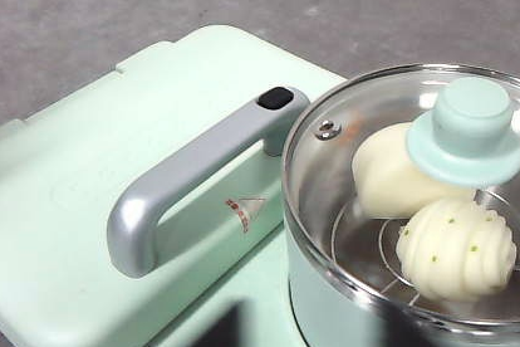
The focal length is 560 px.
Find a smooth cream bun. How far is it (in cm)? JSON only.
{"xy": [390, 166], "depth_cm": 28.7}
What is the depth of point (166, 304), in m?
0.286
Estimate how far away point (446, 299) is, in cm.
25.9
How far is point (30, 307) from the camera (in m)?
0.269
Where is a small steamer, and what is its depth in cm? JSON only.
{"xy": [462, 296], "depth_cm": 25.5}
